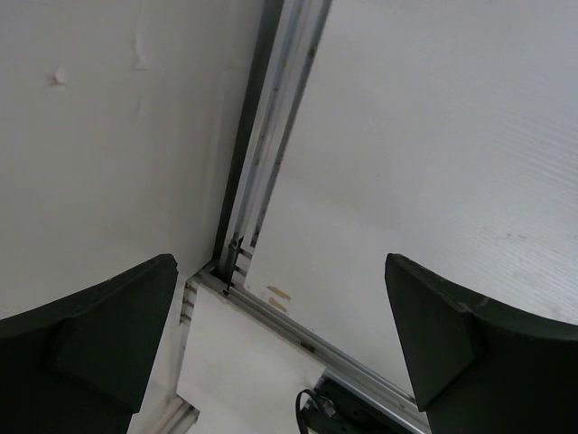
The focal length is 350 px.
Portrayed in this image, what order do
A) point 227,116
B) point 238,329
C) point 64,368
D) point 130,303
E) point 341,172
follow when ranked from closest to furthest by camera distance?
point 64,368 → point 130,303 → point 341,172 → point 227,116 → point 238,329

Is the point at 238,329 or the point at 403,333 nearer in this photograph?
the point at 403,333

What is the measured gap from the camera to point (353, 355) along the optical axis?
0.393 meters

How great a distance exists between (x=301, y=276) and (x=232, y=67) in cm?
22.3

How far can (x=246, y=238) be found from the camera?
1.386ft

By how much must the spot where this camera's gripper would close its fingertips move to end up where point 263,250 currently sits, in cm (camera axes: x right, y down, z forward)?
(-2.6, 1.5, 24.4)

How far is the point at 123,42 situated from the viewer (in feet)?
0.734

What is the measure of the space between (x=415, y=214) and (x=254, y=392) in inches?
14.22

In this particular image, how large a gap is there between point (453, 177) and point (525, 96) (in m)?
0.070

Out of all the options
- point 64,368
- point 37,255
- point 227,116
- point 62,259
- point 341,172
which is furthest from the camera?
point 227,116

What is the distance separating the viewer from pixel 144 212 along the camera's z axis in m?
0.327

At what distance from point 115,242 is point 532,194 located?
0.336 m

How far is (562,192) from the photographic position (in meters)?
0.244

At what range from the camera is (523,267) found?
0.275 m

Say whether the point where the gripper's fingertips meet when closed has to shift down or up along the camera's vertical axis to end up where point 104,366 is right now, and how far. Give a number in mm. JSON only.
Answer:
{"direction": "down", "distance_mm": 22}

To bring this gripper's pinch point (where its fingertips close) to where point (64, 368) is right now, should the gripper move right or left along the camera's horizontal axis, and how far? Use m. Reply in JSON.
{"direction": "left", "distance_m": 0.044}

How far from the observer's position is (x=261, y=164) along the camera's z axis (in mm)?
376

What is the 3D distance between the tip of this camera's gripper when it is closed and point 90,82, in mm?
170

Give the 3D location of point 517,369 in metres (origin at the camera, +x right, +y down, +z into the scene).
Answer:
(0.039, 0.025, 0.060)

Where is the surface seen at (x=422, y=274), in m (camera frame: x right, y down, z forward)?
(0.042, 0.017, 0.113)

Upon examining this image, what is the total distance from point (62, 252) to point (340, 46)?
0.263m

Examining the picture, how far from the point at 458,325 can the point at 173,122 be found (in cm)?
28.5

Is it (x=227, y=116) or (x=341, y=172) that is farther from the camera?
(x=227, y=116)

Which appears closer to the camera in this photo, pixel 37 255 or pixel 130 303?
pixel 130 303

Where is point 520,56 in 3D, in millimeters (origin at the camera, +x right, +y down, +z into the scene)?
(147, -107, 225)

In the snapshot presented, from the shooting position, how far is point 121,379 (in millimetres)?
102

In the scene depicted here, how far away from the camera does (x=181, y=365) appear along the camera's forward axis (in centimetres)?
59.6
